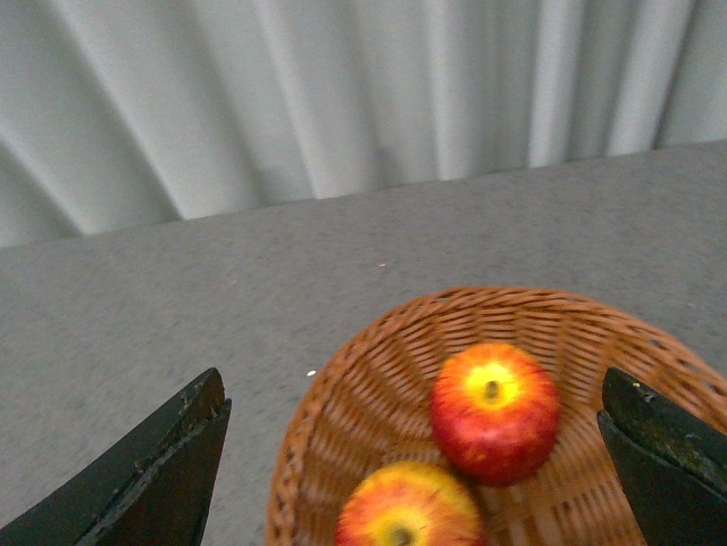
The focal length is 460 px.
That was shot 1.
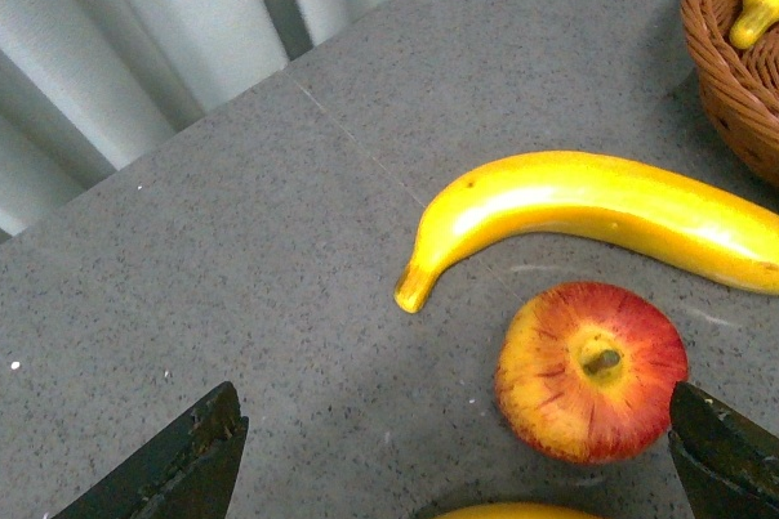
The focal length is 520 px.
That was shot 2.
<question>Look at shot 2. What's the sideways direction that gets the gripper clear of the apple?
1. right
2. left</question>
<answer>2</answer>
